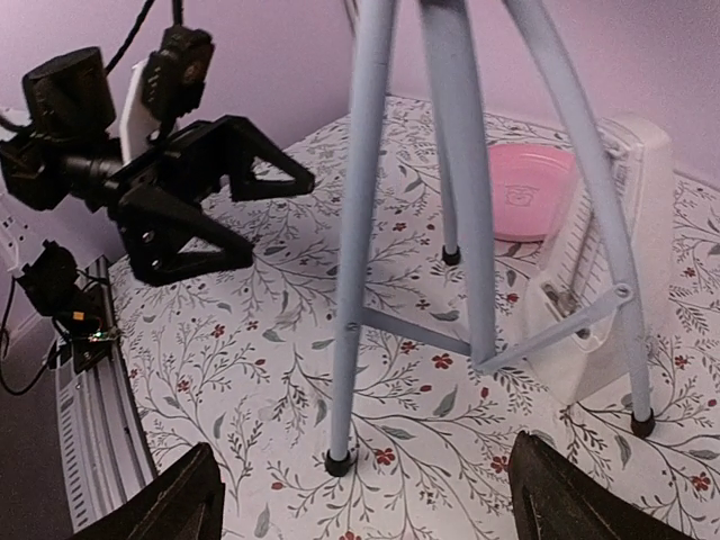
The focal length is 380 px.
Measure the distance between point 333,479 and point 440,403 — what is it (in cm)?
10.5

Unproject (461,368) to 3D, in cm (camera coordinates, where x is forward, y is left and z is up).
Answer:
(30.9, -8.4, -8.4)

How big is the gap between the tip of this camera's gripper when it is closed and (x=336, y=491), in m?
0.204

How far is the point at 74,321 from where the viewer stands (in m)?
0.450

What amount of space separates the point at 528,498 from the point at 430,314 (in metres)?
0.279

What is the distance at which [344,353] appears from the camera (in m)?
0.195

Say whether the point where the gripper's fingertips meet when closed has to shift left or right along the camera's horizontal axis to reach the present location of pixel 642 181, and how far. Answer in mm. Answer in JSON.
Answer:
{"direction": "right", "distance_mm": 142}

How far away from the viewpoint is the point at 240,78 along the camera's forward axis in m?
0.694

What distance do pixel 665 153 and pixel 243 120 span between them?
0.269 metres

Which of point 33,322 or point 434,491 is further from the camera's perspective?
point 33,322

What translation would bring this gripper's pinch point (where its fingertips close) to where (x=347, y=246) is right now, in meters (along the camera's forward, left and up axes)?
(0.068, 0.008, 0.061)

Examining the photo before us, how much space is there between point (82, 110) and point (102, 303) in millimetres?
443

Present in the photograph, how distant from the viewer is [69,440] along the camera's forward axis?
34.4cm

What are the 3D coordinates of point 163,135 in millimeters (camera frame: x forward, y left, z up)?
(212, 126, 84)

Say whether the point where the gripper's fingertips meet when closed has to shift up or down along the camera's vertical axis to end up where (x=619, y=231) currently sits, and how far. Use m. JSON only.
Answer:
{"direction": "up", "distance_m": 0.068}

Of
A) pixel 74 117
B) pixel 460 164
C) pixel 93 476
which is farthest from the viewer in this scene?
pixel 93 476

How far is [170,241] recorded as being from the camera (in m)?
0.202

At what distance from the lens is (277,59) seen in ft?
2.367

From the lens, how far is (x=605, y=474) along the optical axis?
0.209 meters

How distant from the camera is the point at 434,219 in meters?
0.458

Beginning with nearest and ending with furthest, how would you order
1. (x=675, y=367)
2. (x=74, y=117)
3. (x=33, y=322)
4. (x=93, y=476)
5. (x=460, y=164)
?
(x=460, y=164) → (x=74, y=117) → (x=675, y=367) → (x=93, y=476) → (x=33, y=322)

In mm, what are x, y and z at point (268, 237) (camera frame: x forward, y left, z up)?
(526, 131, 42)

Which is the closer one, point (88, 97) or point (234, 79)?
point (88, 97)

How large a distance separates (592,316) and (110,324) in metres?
0.589

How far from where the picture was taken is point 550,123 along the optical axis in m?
0.569

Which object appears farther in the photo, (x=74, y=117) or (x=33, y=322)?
(x=33, y=322)

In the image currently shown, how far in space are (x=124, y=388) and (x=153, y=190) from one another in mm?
327
